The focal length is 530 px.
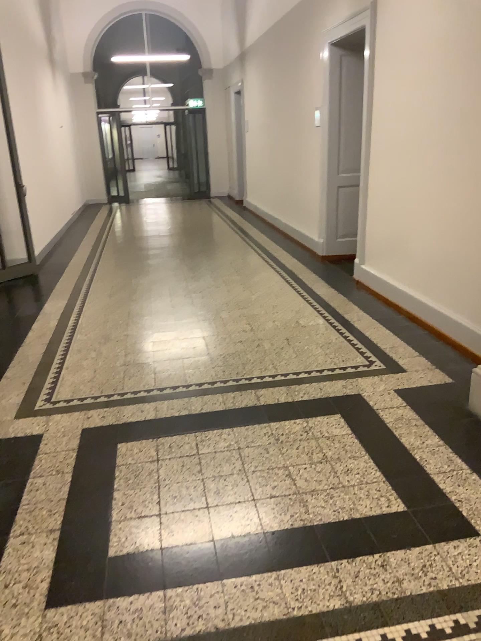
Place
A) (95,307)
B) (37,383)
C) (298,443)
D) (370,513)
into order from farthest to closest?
(95,307) > (37,383) > (298,443) > (370,513)

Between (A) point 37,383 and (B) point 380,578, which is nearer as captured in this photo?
(B) point 380,578

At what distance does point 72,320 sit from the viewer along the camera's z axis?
4594 millimetres

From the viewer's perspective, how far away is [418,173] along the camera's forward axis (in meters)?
4.11

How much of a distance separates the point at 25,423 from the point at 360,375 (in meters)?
2.02

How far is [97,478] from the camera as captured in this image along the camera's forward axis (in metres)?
2.46

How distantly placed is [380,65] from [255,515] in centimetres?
387

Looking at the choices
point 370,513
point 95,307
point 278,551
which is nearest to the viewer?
point 278,551

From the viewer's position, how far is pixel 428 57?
12.6 ft

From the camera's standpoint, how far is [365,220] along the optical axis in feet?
16.1

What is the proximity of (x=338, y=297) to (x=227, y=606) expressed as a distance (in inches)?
135

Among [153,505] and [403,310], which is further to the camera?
[403,310]

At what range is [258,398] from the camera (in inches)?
124

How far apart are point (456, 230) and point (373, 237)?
1.28 metres

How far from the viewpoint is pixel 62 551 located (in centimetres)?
204

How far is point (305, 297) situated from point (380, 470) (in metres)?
2.62

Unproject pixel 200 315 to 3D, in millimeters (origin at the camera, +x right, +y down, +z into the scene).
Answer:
(-335, 18, 4578)

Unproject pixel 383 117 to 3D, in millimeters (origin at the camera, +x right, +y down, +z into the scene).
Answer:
(1219, -1660, 4516)

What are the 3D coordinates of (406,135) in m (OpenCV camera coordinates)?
(1.34, -1.43, 4.28)

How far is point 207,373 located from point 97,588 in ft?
5.81

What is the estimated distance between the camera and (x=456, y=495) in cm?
223

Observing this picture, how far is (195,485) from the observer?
7.84 ft
